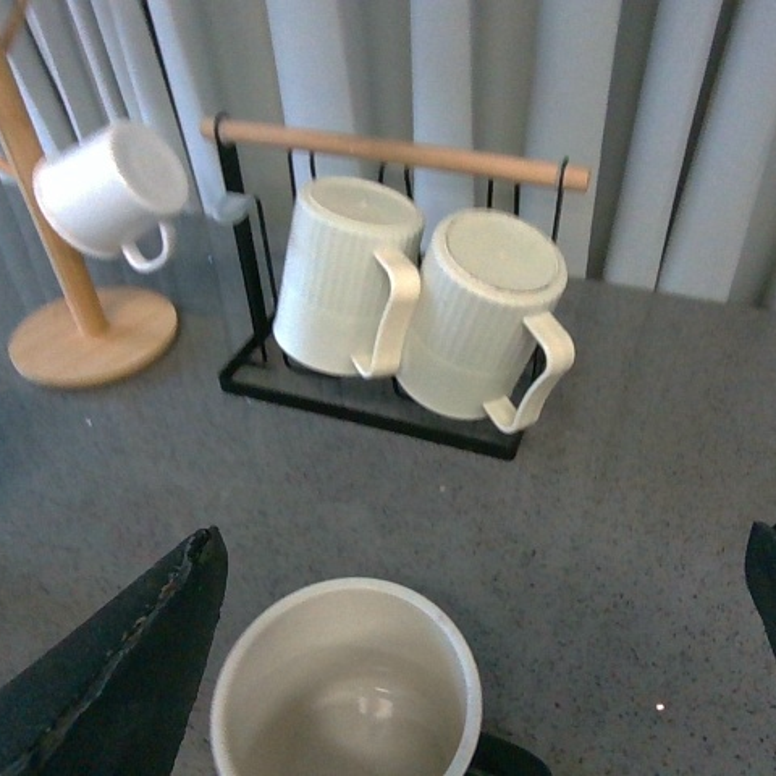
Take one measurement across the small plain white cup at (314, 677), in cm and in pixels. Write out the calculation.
Actual size ≈ 9.4 cm
Endpoints: (219, 677), (477, 677)
Size in pixels = 477 - 219 = 258 px
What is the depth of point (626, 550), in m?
0.377
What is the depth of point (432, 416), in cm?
46.2
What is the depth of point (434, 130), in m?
0.571
